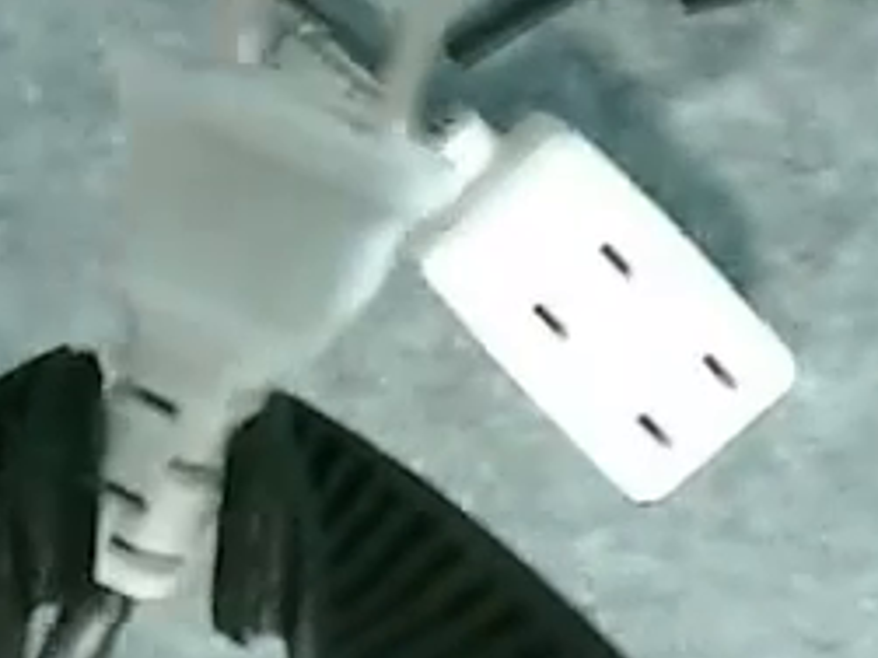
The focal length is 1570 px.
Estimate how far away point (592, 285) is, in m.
0.208
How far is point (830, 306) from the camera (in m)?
0.232
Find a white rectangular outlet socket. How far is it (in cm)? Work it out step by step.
Pixel: (603, 313)
Opposite edges: (474, 184), (729, 439)
Apparent size = sqrt((729 - 474)^2 + (439 - 184)^2) = 361 px
Real size: about 4.9 cm
Distance from the camera = focal length * real size / apparent size = 1570 * 4.9 / 361 = 21.3 cm
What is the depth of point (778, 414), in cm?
23.4
